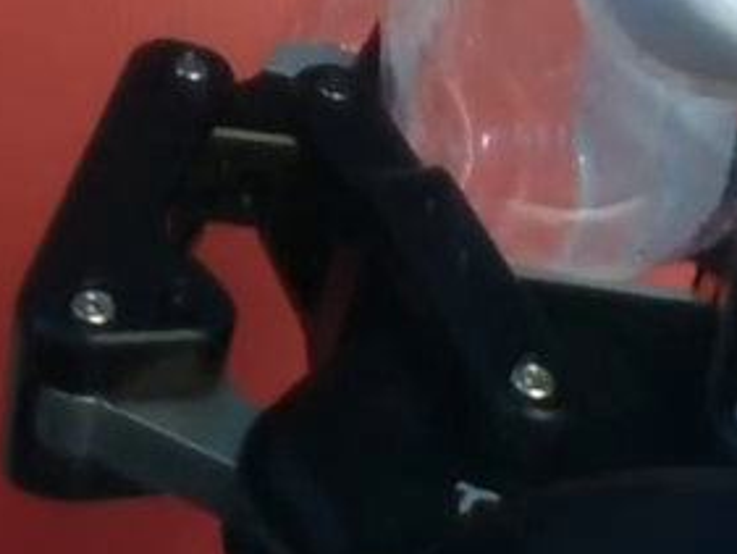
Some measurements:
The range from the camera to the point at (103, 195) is 7 in.
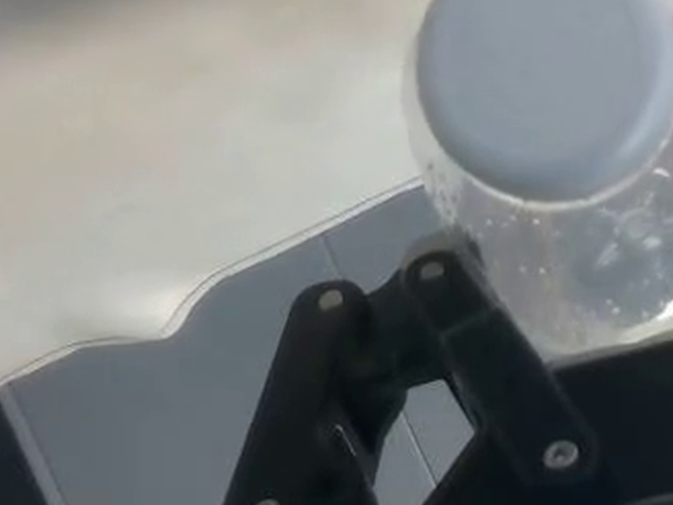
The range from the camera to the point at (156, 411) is 53 in.
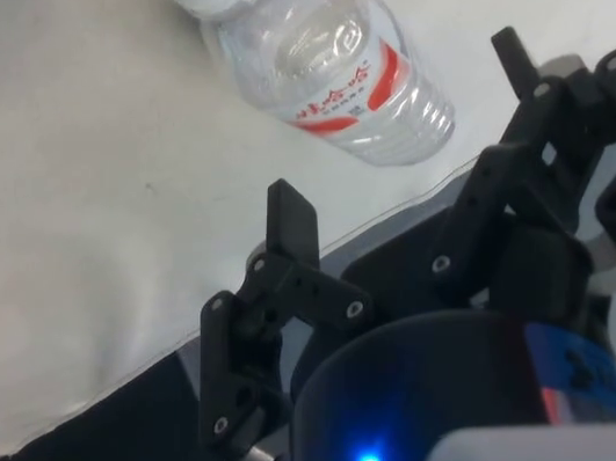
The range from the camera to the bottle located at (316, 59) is 10 in.
